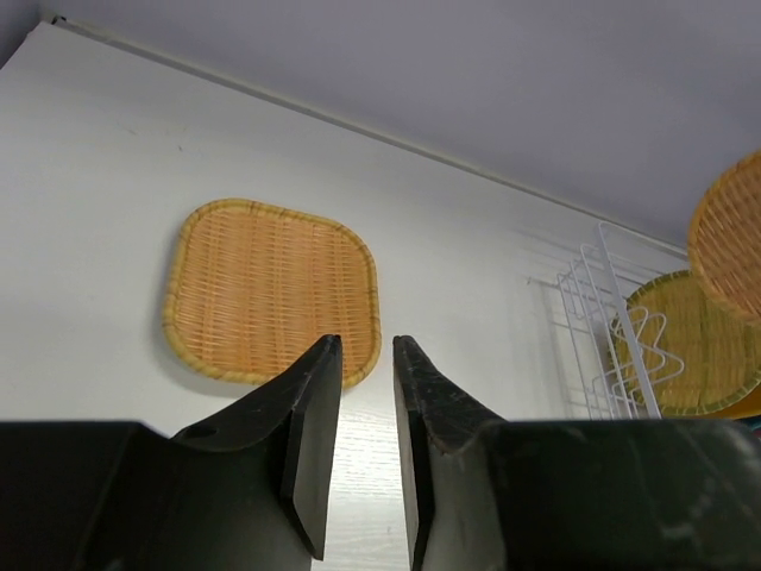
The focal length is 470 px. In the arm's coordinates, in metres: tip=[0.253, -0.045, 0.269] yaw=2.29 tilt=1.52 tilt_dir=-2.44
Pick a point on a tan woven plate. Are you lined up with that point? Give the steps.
Tan woven plate: at (268, 278)
Going straight down, the gripper lands at: (242, 503)
Error right in the image ~ -0.011 m, ignoring height (the point only appears right of the landing spot because of the viewpoint)
Error up in the image ~ 0.188 m
Image right, in the arm's axes = (cos(yaw), sin(yaw)) = (cos(2.29), sin(2.29)) = (-0.659, 0.752)
Image up, in the arm's axes = (-sin(yaw), cos(yaw)) = (-0.752, -0.659)
Move = error right * image right + error up * image up = -0.011 * (-0.659, 0.752) + 0.188 * (-0.752, -0.659) = (-0.134, -0.132) m
Target = tip + move = (0.253, -0.045) + (-0.134, -0.132) = (0.119, -0.177) m
Distance to move = sqrt((-0.134)**2 + (-0.132)**2) = 0.188 m
Lined up (within 0.02 m)? 0.188 >= 0.02, so no
